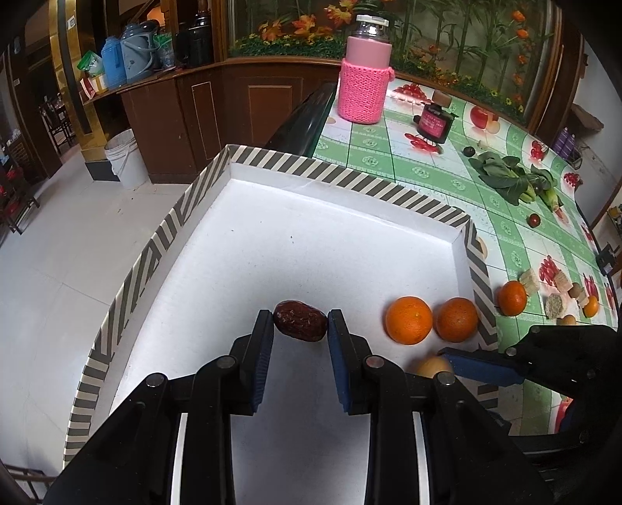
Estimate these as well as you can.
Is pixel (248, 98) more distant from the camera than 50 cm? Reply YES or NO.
YES

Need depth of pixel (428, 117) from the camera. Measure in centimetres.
about 31.1 cm

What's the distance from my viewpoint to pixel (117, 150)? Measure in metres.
about 1.116 m

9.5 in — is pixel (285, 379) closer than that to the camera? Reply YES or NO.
YES

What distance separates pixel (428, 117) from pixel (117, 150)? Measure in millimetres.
about 1683 mm

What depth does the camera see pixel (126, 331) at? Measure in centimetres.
about 10.6 cm

